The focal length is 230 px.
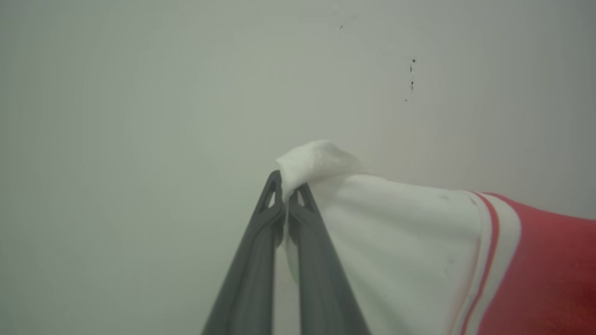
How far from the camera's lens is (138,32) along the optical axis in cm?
36.8

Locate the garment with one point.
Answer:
(400, 232)
